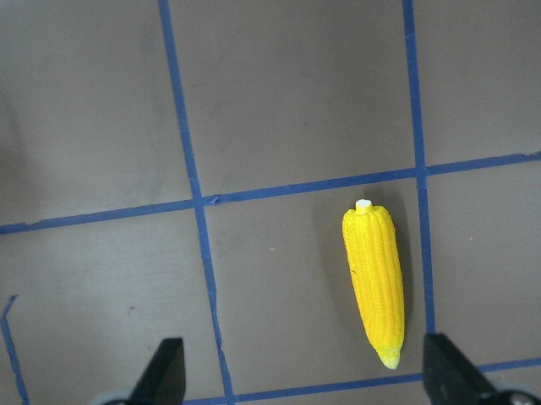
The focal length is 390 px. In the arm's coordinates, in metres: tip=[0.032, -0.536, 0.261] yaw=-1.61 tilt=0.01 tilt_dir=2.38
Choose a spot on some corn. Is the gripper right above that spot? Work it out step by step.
Corn: pixel (376, 275)
Going straight down, the gripper lands at: (287, 229)
Error right in the picture ≈ 0.085 m
Error up in the picture ≈ -0.038 m
Picture right, in the arm's axes = (cos(yaw), sin(yaw)) = (cos(-1.61), sin(-1.61)) = (-0.039, -0.999)
Picture up, in the arm's axes = (-sin(yaw), cos(yaw)) = (0.999, -0.039)
Move = error right × picture right + error up × picture up = 0.085 × (-0.039, -0.999) + (-0.038) × (0.999, -0.039) = (-0.041, -0.083) m
Goal = tip + move = (0.032, -0.536) + (-0.041, -0.083) = (-0.009, -0.619) m
Distance to move = √((-0.041)² + (-0.083)²) = 0.093 m
Lined up (within 0.02 m)? 0.093 ≥ 0.02, so no
